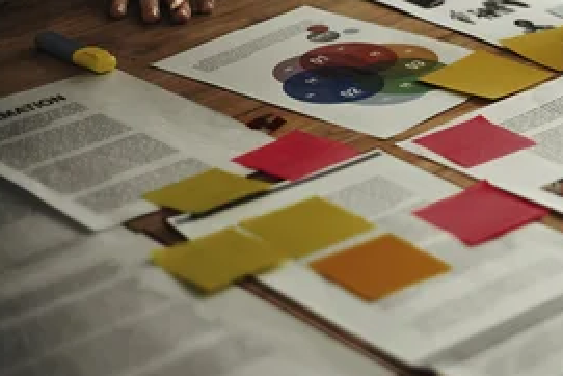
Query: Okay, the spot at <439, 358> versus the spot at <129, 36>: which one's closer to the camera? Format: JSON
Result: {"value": "spot at <439, 358>"}
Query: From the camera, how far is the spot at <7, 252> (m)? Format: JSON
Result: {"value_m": 1.31}
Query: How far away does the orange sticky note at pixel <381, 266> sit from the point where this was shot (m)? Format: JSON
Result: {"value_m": 1.29}
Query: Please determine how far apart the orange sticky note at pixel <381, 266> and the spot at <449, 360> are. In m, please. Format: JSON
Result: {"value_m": 0.11}
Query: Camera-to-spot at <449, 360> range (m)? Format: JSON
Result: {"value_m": 1.21}
